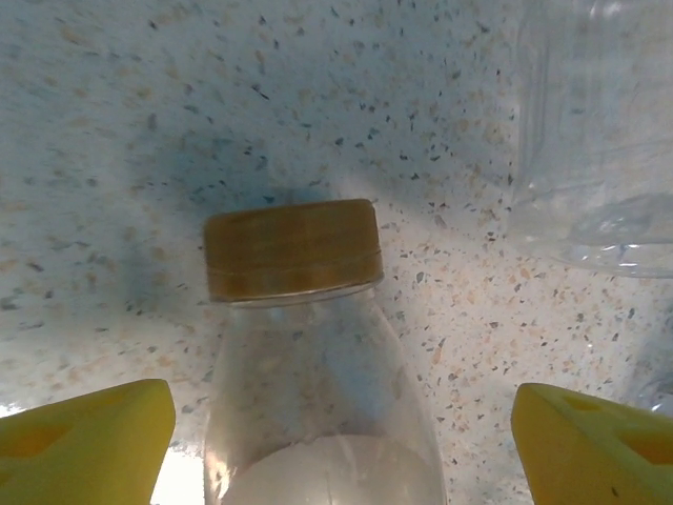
Q: What move do the gripper fingers need, in their own frame, to reach the orange-capped bottle at pixel (294, 253) (centimetres)?
A: 0.9 cm left, 3.7 cm up, 0.1 cm forward.
